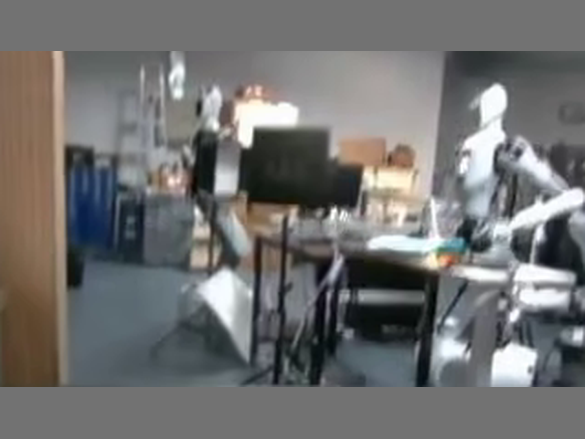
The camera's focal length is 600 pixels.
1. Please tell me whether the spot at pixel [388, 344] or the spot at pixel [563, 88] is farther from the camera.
the spot at pixel [563, 88]
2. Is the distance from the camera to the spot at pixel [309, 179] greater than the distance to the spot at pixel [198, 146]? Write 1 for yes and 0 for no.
0
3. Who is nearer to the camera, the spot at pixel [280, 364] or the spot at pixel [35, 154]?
the spot at pixel [35, 154]
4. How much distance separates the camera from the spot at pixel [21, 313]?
1.18 m
